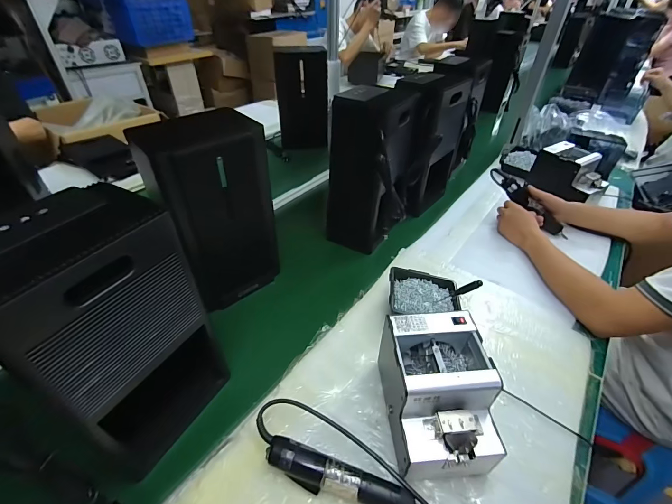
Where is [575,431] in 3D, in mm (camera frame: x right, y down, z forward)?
(369, 276, 510)

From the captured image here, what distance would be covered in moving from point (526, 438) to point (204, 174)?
64.4 cm

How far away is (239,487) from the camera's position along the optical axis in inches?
17.46

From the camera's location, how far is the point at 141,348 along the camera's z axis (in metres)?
0.402

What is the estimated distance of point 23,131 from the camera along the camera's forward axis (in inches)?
46.92

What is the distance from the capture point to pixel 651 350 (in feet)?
2.317

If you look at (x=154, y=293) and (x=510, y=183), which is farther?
(x=510, y=183)

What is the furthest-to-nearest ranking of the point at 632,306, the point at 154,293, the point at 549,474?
the point at 632,306, the point at 549,474, the point at 154,293

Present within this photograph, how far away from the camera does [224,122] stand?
54.1 cm

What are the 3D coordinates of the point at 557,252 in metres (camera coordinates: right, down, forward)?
(0.502, 0.002, 0.749)

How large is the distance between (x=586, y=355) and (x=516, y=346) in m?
0.124

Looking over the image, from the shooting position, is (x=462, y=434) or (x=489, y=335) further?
(x=489, y=335)

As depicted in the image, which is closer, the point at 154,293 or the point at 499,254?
the point at 154,293

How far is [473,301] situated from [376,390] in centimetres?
30.6

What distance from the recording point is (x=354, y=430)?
0.512 metres

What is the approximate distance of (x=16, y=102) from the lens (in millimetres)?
1139

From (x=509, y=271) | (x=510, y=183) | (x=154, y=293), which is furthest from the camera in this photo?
(x=510, y=183)

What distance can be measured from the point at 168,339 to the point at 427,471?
40.3cm

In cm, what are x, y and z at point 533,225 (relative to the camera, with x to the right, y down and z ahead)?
(48.9, -6.6, 81.8)

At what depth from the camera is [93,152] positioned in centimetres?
137.2

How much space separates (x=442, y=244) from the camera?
85.9cm

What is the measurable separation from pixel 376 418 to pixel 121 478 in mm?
362

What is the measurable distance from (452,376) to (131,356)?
0.394 m
